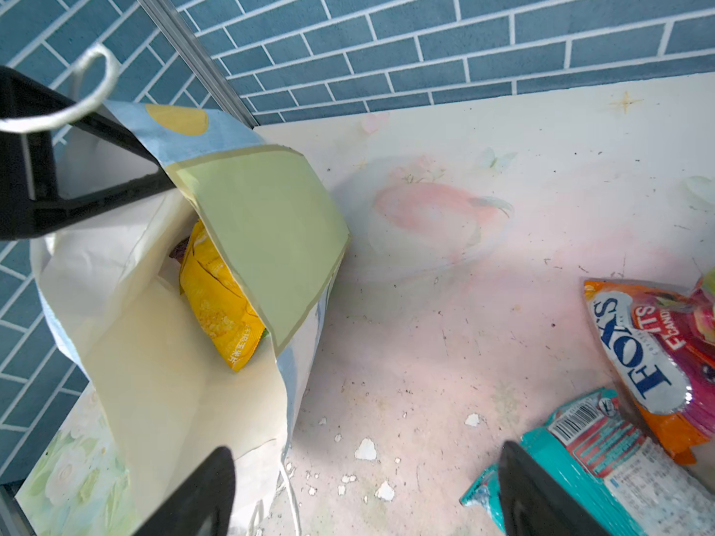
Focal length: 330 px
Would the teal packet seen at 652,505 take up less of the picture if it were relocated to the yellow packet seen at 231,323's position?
yes
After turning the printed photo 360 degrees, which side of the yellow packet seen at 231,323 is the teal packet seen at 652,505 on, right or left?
right
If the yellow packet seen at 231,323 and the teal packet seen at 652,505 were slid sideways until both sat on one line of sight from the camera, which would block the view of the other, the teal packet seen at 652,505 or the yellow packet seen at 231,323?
the teal packet
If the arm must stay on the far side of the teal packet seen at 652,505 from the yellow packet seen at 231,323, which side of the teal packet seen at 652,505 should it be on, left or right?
right
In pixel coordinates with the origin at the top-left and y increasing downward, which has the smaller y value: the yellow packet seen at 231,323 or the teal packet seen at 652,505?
the yellow packet
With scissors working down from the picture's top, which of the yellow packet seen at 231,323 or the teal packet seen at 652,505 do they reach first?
the yellow packet
